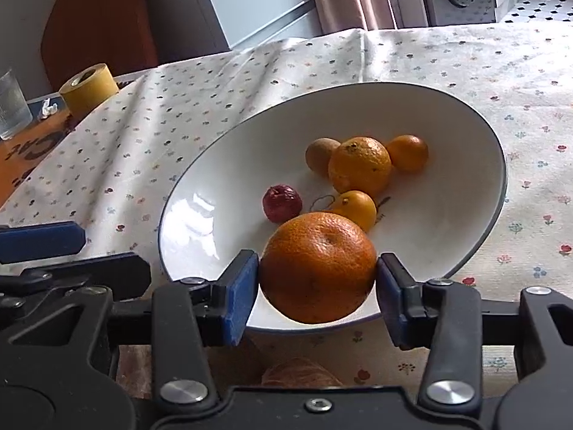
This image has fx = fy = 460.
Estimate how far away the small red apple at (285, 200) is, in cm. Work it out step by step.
True size ≈ 2.4 cm
Opposite edges: (264, 211), (298, 194)
Size in pixels = sqrt((298 - 264)^2 + (211 - 194)^2) = 38 px
Distance = focal length * true size / size in pixels = 460 * 2.4 / 38 = 29.1 cm
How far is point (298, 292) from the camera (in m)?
0.127
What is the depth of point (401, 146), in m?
0.284
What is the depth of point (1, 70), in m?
1.111
